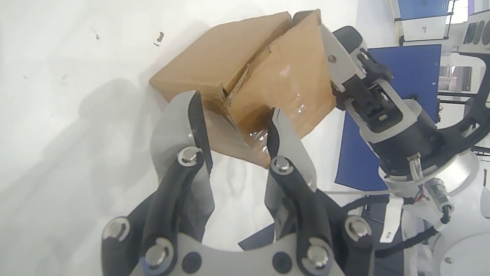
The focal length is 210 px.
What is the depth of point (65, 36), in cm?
11.8
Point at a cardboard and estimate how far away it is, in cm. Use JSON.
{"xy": [246, 67], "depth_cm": 12.4}
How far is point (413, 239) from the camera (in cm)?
16.3
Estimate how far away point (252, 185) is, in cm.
27.3
